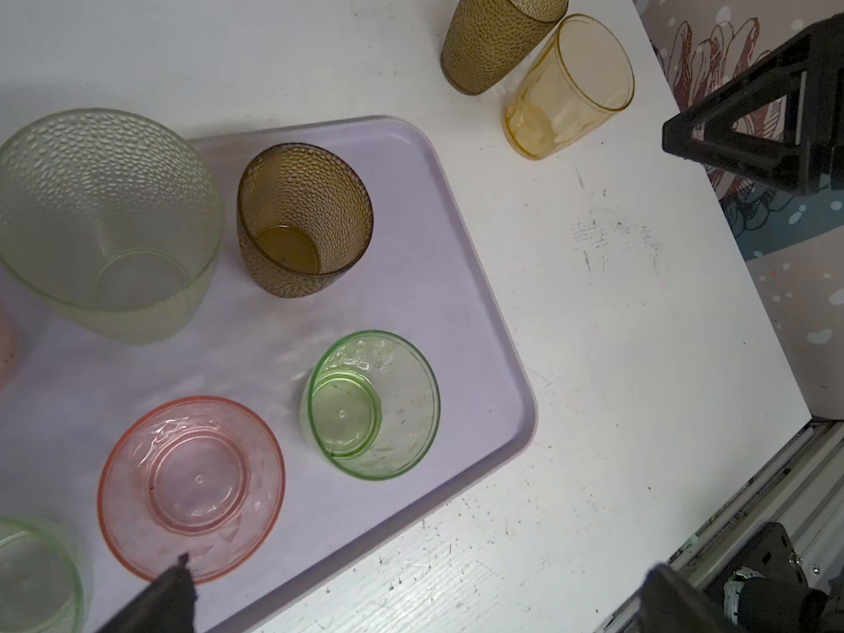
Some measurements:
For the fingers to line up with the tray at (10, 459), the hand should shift 20.5 centimetres left.
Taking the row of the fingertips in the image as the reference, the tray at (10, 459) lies above it.
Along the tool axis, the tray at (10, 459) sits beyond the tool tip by 12.1 centimetres.
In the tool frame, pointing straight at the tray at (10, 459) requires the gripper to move down.
